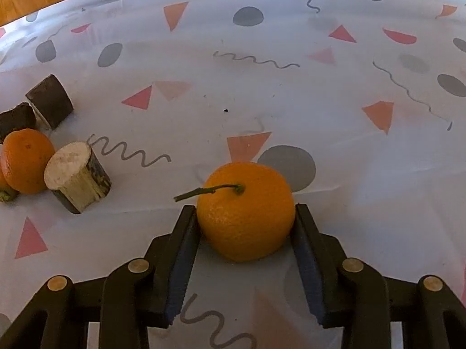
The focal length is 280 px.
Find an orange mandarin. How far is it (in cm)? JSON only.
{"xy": [246, 214], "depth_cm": 9.7}
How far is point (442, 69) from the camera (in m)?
0.193
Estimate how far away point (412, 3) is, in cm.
23.7
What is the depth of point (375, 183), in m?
0.128
